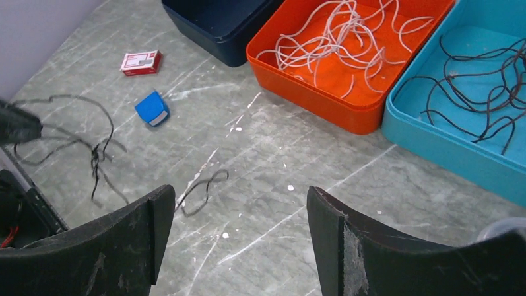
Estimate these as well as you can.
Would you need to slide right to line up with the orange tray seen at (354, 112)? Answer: Yes.
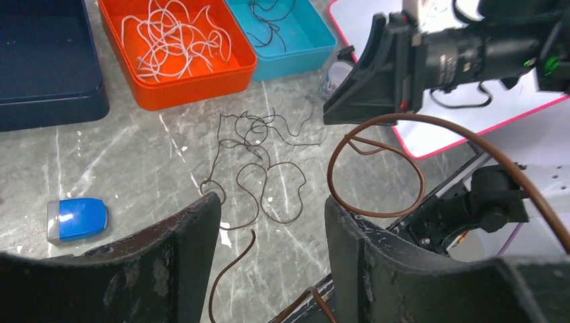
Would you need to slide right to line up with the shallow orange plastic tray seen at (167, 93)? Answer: No.
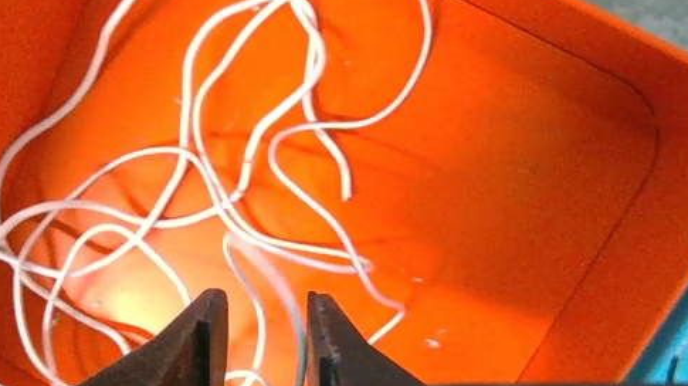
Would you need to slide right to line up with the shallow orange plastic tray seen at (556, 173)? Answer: Yes.
